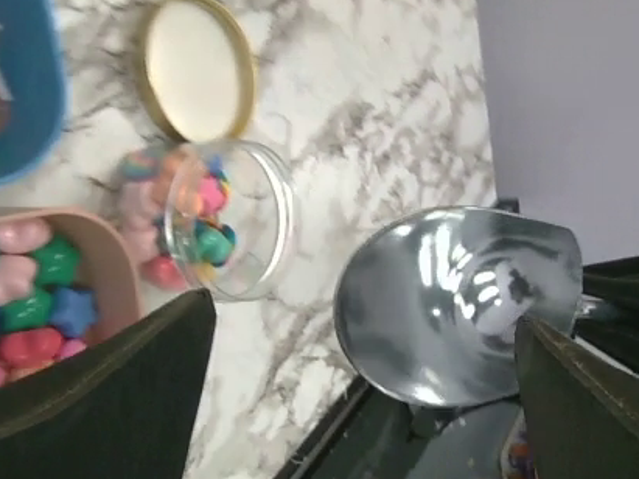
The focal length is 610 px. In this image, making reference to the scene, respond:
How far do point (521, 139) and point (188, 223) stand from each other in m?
0.640

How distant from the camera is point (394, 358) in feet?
0.556

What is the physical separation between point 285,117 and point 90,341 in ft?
0.689

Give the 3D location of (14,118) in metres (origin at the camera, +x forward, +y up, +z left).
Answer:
(0.258, 0.048, 0.121)

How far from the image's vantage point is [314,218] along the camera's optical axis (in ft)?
1.540

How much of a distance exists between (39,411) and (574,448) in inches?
3.23

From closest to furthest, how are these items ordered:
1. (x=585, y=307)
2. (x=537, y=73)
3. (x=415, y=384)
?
(x=415, y=384), (x=585, y=307), (x=537, y=73)

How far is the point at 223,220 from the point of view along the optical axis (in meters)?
0.387

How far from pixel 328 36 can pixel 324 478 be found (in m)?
0.353

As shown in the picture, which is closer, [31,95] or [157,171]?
[31,95]

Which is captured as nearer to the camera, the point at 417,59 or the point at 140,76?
the point at 140,76

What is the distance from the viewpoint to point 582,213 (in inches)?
32.79

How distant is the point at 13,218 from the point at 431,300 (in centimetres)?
16.0

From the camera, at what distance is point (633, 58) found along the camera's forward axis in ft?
2.320

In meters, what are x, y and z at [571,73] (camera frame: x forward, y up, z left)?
(0.754, 0.213, -0.323)

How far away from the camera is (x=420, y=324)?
0.558ft

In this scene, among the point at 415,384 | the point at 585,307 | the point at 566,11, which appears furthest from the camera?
the point at 566,11

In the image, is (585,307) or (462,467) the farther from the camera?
(462,467)

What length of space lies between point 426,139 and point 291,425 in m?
0.329

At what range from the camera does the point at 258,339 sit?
0.420 m

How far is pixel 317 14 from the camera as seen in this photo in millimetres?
462

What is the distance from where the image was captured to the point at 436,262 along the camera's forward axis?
16.9 centimetres

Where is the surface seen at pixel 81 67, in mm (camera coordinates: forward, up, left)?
(304, 82, 112)
